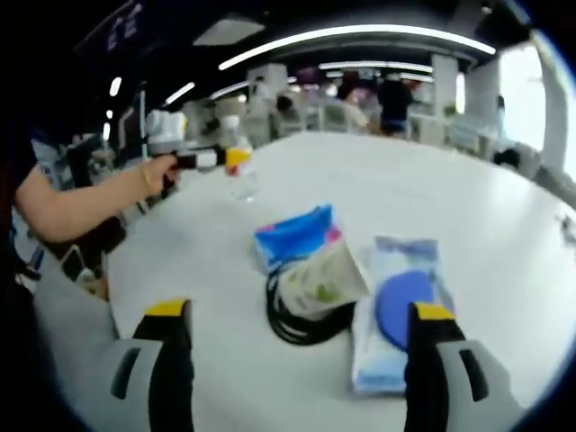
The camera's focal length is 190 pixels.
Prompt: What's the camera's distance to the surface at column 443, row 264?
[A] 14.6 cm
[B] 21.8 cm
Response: B

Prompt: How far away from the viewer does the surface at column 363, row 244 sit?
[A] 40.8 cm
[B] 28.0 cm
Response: B

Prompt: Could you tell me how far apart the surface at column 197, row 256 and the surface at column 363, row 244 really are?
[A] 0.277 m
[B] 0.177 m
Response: A

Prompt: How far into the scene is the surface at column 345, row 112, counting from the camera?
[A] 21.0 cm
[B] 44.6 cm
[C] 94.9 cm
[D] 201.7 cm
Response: D

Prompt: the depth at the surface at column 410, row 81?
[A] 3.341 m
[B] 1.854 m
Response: A

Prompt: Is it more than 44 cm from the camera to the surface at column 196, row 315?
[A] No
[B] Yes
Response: A

